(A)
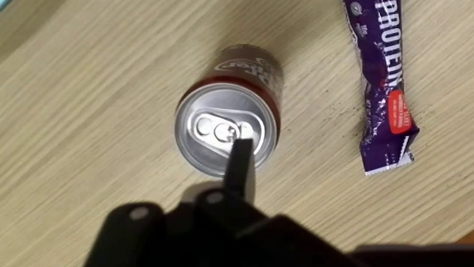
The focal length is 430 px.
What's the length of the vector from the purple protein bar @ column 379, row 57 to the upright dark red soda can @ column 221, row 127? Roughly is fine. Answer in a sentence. That's roughly 123 mm.
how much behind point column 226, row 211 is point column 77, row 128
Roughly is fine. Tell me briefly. Approximately 241 mm.
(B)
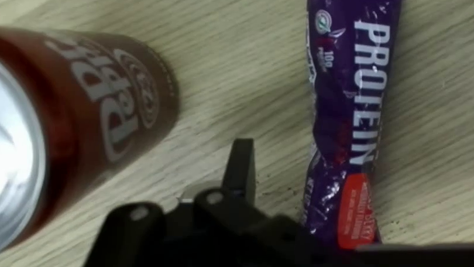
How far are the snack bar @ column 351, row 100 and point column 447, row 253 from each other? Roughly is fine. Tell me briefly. Close to 82 mm.
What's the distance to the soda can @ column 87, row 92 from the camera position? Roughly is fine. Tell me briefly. 117 mm from the camera.
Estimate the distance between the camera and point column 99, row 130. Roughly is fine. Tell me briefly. Roughly 121 mm.
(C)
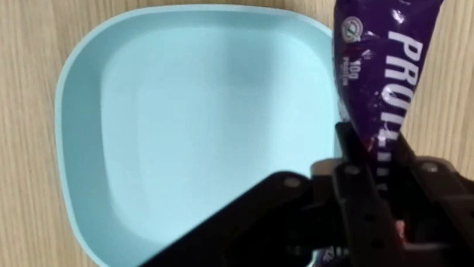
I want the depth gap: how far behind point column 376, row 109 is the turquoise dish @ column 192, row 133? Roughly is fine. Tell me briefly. 159 mm more distance.
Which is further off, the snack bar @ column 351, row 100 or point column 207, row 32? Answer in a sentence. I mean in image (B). Point column 207, row 32 sits farther back.
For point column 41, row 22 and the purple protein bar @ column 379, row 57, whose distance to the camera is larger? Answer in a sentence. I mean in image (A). I'd go with point column 41, row 22.
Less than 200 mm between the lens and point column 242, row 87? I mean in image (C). no
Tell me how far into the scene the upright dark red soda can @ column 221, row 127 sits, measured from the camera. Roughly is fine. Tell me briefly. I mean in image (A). 225 mm, roughly.
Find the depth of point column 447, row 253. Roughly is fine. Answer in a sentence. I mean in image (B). Its depth is about 89 mm.
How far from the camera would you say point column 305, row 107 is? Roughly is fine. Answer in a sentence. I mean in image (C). Its depth is about 290 mm.
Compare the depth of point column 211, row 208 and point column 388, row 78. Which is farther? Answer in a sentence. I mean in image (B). I'd go with point column 388, row 78.
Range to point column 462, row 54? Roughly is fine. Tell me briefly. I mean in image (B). 180 mm or so.
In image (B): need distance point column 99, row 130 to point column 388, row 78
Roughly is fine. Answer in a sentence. The distance is about 112 mm.
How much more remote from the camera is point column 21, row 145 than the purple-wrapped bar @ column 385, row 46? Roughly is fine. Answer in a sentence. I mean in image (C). That's about 162 mm.
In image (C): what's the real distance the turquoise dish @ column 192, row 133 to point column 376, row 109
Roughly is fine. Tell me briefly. Roughly 176 mm.
